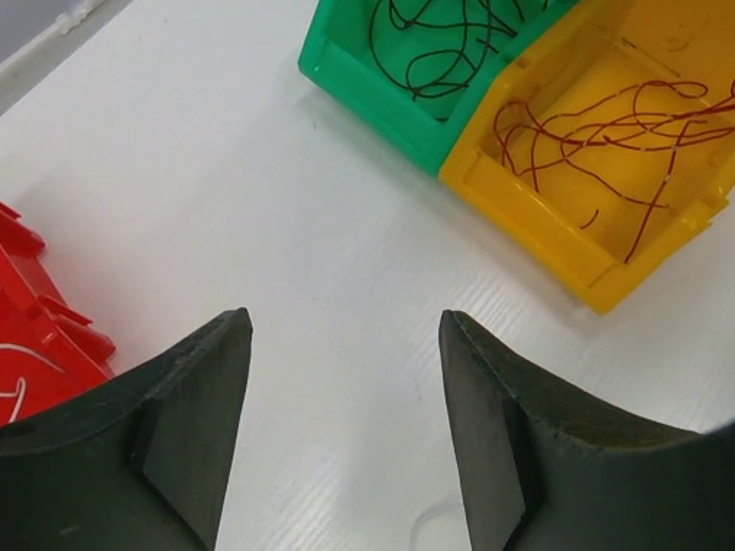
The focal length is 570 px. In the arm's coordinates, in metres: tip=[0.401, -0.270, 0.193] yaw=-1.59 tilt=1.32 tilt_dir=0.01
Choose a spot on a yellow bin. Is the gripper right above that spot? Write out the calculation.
Yellow bin: pixel (677, 68)
Going straight down, the gripper lands at: (387, 422)
Error right in the image ≈ 0.187 m
Error up in the image ≈ 0.207 m
Image right, in the arm's axes = (cos(yaw), sin(yaw)) = (cos(-1.59), sin(-1.59)) = (-0.019, -1.000)
Image up, in the arm's axes = (-sin(yaw), cos(yaw)) = (1.000, -0.019)
Move = error right × image right + error up × image up = 0.187 × (-0.019, -1.000) + 0.207 × (1.000, -0.019) = (0.203, -0.191) m
Target = tip + move = (0.401, -0.270) + (0.203, -0.191) = (0.604, -0.461) m
Distance to move = √(0.203² + (-0.191)²) = 0.279 m
Lined up (within 0.02 m)? 0.279 ≥ 0.02, so no
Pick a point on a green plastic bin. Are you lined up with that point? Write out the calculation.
Green plastic bin: pixel (424, 127)
Going straight down, the gripper lands at: (387, 422)
Error right in the image ≈ 0.027 m
Error up in the image ≈ 0.153 m
Image right, in the arm's axes = (cos(yaw), sin(yaw)) = (cos(-1.59), sin(-1.59)) = (-0.019, -1.000)
Image up, in the arm's axes = (-sin(yaw), cos(yaw)) = (1.000, -0.019)
Move = error right × image right + error up × image up = 0.027 × (-0.019, -1.000) + 0.153 × (1.000, -0.019) = (0.152, -0.030) m
Target = tip + move = (0.401, -0.270) + (0.152, -0.030) = (0.553, -0.300) m
Distance to move = √(0.152² + (-0.030)²) = 0.155 m
Lined up (within 0.02 m)? 0.155 ≥ 0.02, so no
